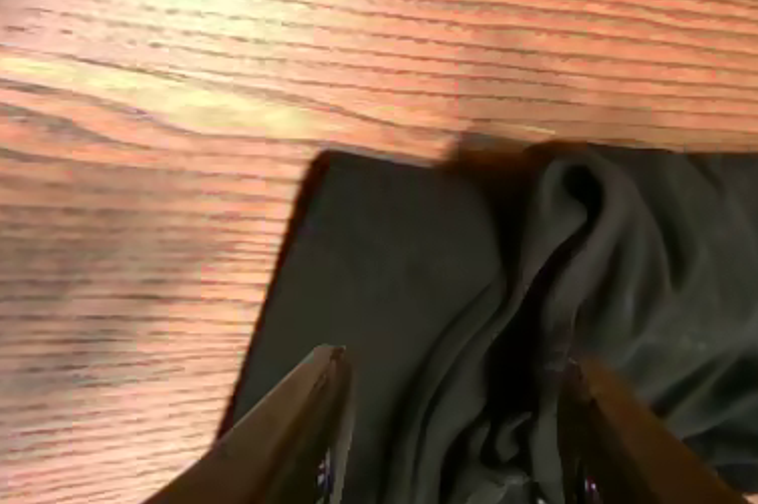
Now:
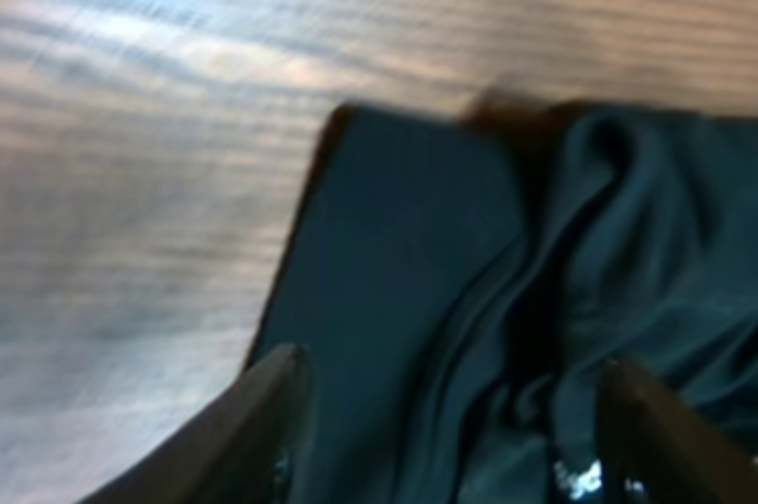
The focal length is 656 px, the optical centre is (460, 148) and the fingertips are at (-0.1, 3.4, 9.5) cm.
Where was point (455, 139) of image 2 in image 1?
[433, 183]
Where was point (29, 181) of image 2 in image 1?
[12, 234]
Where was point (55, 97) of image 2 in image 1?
[41, 152]
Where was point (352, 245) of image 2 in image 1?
[332, 289]
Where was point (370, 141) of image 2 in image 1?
[350, 187]
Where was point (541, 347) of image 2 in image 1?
[519, 386]
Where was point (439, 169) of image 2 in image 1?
[417, 213]
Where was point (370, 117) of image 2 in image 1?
[350, 163]
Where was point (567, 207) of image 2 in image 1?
[543, 249]
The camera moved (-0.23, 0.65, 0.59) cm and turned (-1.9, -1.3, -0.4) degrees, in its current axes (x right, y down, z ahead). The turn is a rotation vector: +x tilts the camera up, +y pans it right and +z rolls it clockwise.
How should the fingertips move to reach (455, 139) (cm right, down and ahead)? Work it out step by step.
In image 1: (433, 183)
Lens distortion: small
Corrected for the turn = (433, 183) rotated by (1.9, 1.3, 0.4) degrees = (448, 161)
Shift in y = 161 - 139 = 22 px
Pixels from centre = 161 - 148 = 13 px
Depth = (focal length · move down - pixels from centre · move ahead) / shift = (656 · 0.65 - 13 · 0.59) / 22 = (426.4 - 7.67) / 22 = 418.73 / 22 = 19.0 cm
Right of the camera = (x - centre x) · depth / focal length = (455 - 460) · 19.0 / 656 = -0.1 cm
Down from the camera = (y - centre y) · depth / focal length = (139 - 148) · 19.0 / 656 = -0.3 cm
Offset = (right, down, depth) - fingertips = (-0.1, -0.3, 19.0) - (-0.1, 3.4, 9.5) = (0.0, -3.7, 9.5) cm
Is that point where the fingertips would close? no
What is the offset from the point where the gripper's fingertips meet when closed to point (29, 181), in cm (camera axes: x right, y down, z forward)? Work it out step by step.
In image 1: (12, 234)
Lens distortion: small
Corrected for the turn = (12, 234) rotated by (1.9, 1.3, 0.4) degrees = (35, 208)
Shift in y = 208 - 181 = 27 px
Pixels from centre = 208 - 148 = 60 px
Depth = (focal length · move down - pixels from centre · move ahead) / shift = (656 · 0.65 - 60 · 0.59) / 27 = (426.4 - 35.4) / 27 = 391 / 27 = 14.5 cm
Right of the camera ≈ -9.7 cm
Down from the camera ≈ 0.7 cm
Offset = (right, down, depth) - fingertips = (-9.7, 0.7, 14.5) - (-0.1, 3.4, 9.5) = (-9.6, -2.7, 5.0) cm
Is that point where the fingertips would close? no
